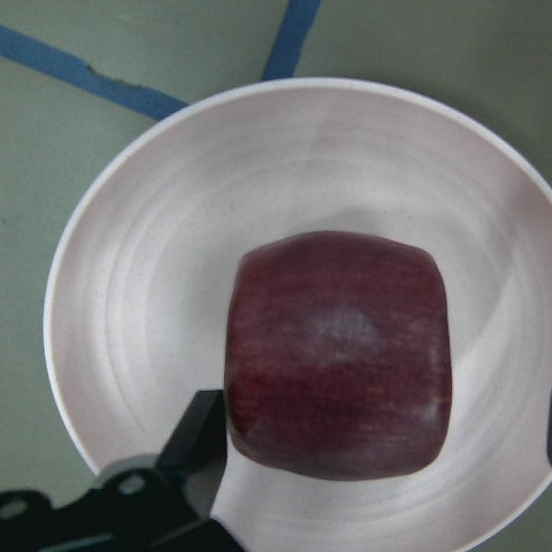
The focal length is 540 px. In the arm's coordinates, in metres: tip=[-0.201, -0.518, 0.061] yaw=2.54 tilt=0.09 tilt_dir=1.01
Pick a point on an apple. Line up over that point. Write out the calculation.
Apple: pixel (338, 368)
Where the gripper would land: (384, 404)
Error right in the picture ≈ -0.012 m
Error up in the picture ≈ 0.023 m
Picture right, in the arm's axes = (cos(yaw), sin(yaw)) = (cos(2.54), sin(2.54)) = (-0.824, 0.566)
Picture up, in the arm's axes = (-sin(yaw), cos(yaw)) = (-0.566, -0.824)
Move = error right × picture right + error up × picture up = -0.012 × (-0.824, 0.566) + 0.023 × (-0.566, -0.824) = (-0.003, -0.026) m
Goal = tip + move = (-0.201, -0.518) + (-0.003, -0.026) = (-0.204, -0.544) m
Distance to move = √((-0.003)² + (-0.026)²) = 0.026 m
Already lined up (within 0.02 m)? 0.026 ≥ 0.02, so no
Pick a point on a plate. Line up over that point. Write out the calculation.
Plate: pixel (261, 163)
Where the gripper would land: (384, 404)
Error right in the picture ≈ -0.040 m
Error up in the picture ≈ 0.067 m
Picture right, in the arm's axes = (cos(yaw), sin(yaw)) = (cos(2.54), sin(2.54)) = (-0.824, 0.566)
Picture up, in the arm's axes = (-sin(yaw), cos(yaw)) = (-0.566, -0.824)
Move = error right × picture right + error up × picture up = -0.040 × (-0.824, 0.566) + 0.067 × (-0.566, -0.824) = (-0.005, -0.078) m
Goal = tip + move = (-0.201, -0.518) + (-0.005, -0.078) = (-0.206, -0.596) m
Distance to move = √((-0.005)² + (-0.078)²) = 0.078 m
Already lined up (within 0.02 m)? 0.078 ≥ 0.02, so no
